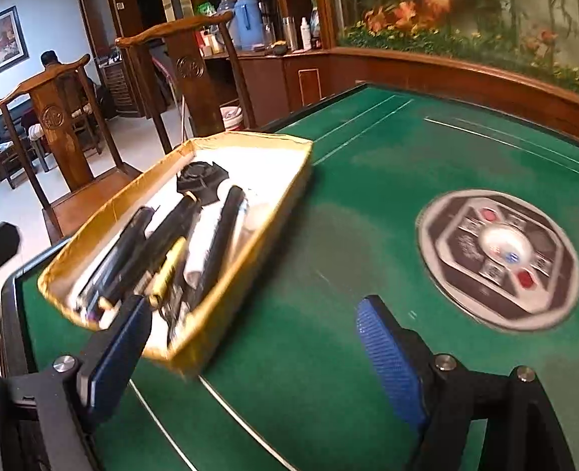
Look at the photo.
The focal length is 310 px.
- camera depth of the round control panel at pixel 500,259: 24.3cm
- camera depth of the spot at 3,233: 10.2cm
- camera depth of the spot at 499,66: 89.1cm
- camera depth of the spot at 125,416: 17.0cm
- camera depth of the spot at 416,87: 114.8cm
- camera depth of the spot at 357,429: 16.1cm
